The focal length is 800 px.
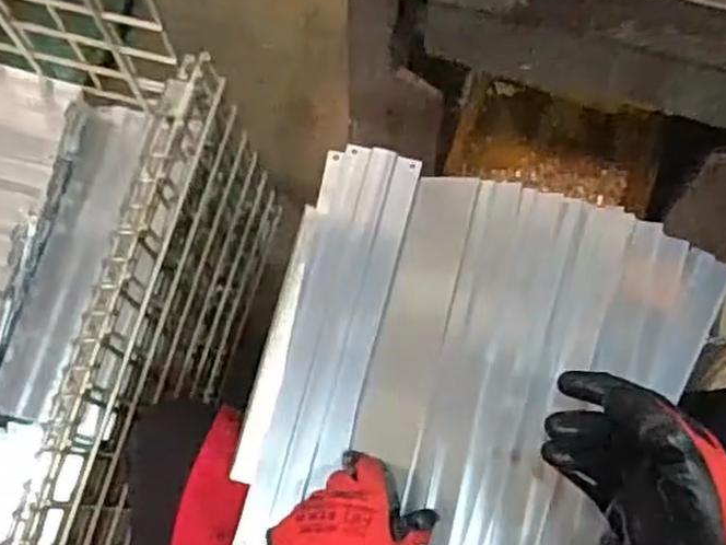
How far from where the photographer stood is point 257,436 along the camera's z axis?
0.61 meters

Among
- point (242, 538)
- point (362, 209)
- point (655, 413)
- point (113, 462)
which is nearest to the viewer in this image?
point (655, 413)

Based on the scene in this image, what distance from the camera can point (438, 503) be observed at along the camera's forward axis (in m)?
0.55

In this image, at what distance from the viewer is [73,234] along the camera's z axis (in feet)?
2.78

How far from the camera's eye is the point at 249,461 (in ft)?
1.97

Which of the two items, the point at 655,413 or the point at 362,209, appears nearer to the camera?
the point at 655,413

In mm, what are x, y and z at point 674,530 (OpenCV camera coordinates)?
(175, 145, 421)

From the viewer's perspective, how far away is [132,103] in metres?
0.87

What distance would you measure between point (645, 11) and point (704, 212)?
33.3cm

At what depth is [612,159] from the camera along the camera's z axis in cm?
114.7

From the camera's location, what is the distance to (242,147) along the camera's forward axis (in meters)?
0.90

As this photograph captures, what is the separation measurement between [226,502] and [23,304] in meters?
0.35

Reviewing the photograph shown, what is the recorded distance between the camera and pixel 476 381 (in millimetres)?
582

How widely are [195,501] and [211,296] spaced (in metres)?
0.35

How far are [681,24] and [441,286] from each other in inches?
9.61

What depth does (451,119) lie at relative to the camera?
1.06 meters

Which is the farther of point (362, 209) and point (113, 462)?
point (113, 462)

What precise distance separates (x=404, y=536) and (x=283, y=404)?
15.4cm

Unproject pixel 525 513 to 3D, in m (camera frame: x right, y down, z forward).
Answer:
(0.118, 0.174, 0.549)

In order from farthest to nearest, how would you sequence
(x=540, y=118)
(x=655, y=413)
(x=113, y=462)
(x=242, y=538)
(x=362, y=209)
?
(x=540, y=118) > (x=113, y=462) > (x=362, y=209) > (x=242, y=538) > (x=655, y=413)

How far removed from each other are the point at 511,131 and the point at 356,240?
23.09 inches

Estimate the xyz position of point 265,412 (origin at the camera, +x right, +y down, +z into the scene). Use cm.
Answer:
(-7.4, 11.0, 61.1)

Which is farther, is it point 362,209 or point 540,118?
point 540,118
